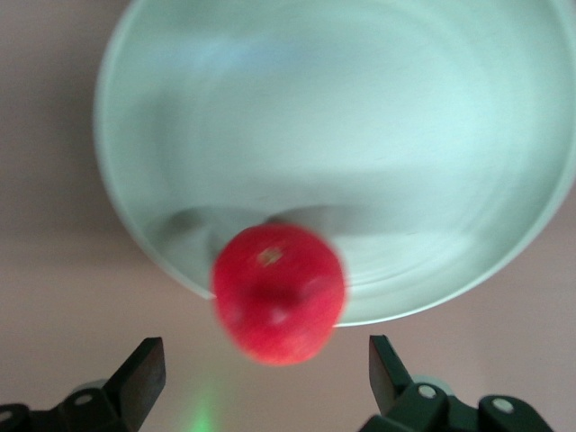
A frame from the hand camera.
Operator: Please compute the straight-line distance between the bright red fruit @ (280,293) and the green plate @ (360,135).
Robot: ~0.090 m
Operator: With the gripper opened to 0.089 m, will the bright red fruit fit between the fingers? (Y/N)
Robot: Y
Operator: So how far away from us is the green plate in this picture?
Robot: Approximately 0.180 m.
